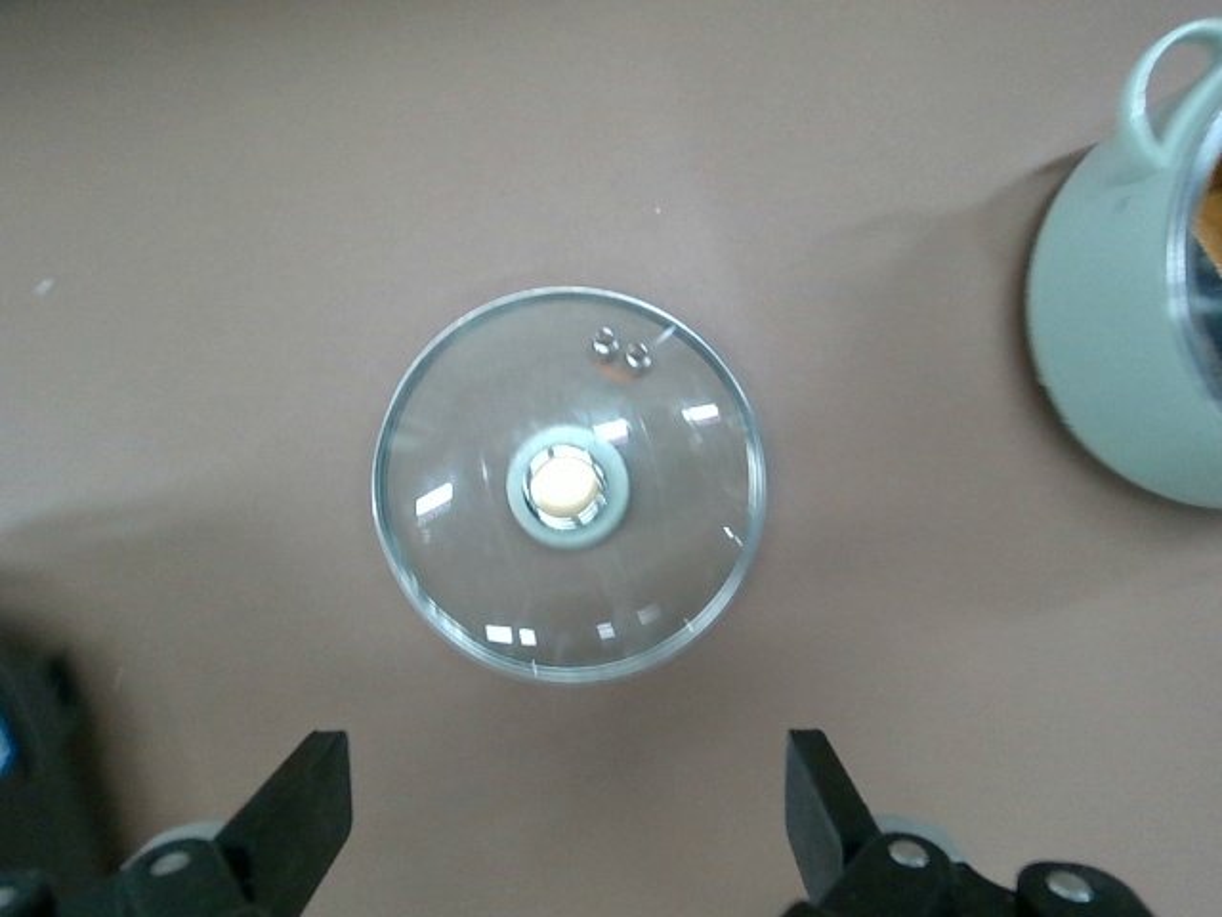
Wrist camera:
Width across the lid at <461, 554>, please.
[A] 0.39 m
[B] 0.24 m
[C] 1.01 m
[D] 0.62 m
B
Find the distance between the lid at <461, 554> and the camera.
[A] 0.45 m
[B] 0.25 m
A
